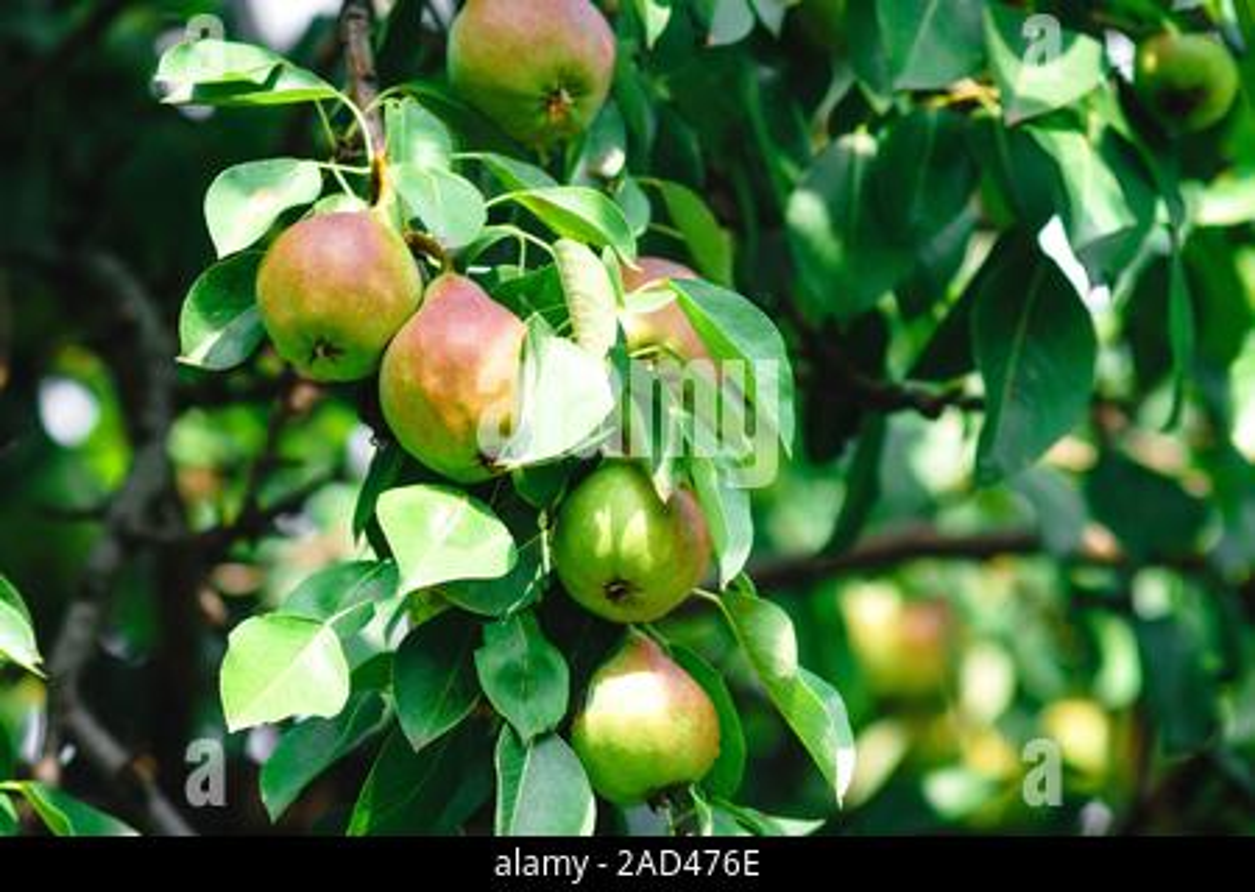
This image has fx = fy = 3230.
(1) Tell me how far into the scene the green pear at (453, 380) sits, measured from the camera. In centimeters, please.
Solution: 111.6 cm
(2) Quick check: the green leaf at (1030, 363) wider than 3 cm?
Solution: yes
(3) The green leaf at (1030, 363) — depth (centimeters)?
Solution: 141.7 cm
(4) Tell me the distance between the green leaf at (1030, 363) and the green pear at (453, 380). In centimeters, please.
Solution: 38.4 cm
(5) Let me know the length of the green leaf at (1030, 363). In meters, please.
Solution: 0.097 m
